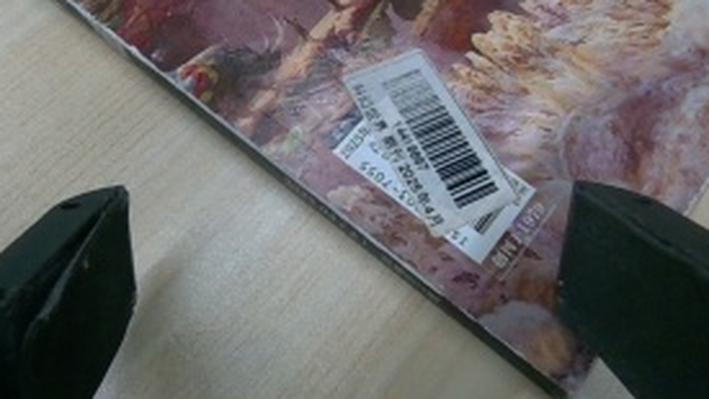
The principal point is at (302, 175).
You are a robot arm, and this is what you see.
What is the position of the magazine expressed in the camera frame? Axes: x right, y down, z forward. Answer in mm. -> [36, -31, 126]
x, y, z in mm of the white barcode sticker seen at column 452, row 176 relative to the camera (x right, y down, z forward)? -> [30, 0, 113]
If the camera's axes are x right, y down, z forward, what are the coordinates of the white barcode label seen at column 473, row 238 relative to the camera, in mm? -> [33, 12, 108]
